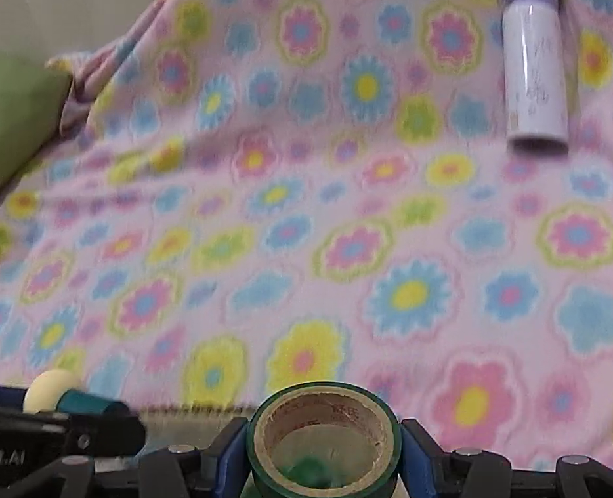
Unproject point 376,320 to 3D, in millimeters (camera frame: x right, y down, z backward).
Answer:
(46, 47, -318)

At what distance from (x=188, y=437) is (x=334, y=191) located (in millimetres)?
280

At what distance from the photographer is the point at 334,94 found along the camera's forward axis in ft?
1.721

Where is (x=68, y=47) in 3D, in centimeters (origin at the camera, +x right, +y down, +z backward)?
(-37.6, -33.0, -66.9)

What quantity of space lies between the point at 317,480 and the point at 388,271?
24.3 cm

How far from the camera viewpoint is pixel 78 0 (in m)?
0.614

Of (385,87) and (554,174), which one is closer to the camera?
(554,174)

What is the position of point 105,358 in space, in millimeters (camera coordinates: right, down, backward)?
(-167, 86, -373)

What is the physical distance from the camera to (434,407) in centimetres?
26.2

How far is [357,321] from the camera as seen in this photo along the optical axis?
320 mm

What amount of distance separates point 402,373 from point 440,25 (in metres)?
0.370

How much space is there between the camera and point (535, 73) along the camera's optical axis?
406 mm

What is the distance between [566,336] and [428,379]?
8.9 centimetres

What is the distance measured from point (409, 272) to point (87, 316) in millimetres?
290

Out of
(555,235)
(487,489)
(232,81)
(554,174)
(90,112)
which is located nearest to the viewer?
(487,489)

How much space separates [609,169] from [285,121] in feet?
1.134

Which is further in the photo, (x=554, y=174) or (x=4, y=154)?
(x=4, y=154)

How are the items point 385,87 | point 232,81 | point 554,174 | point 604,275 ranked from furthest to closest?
point 232,81, point 385,87, point 554,174, point 604,275

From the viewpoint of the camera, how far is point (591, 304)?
0.269m

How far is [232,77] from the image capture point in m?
0.563

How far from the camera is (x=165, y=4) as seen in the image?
1.791 feet

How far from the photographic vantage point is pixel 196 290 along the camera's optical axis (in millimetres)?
409

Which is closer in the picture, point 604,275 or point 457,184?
point 604,275
